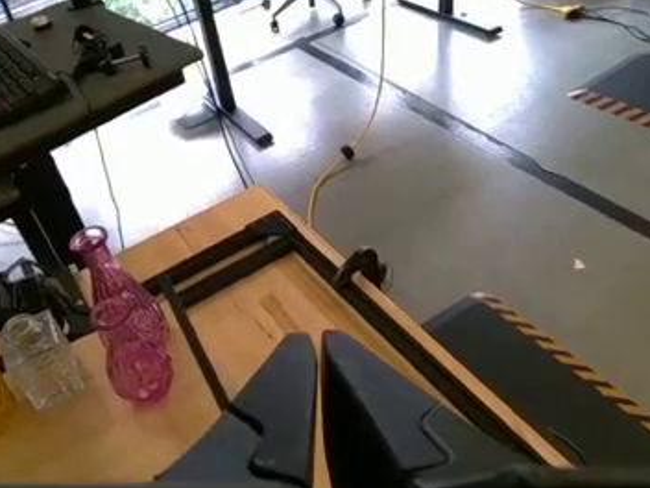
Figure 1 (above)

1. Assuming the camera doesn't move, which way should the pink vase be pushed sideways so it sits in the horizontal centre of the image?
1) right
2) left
1
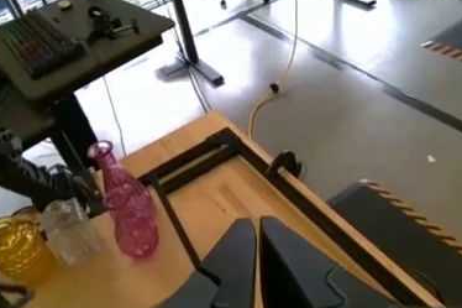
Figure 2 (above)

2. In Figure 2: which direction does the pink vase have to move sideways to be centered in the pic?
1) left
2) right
2
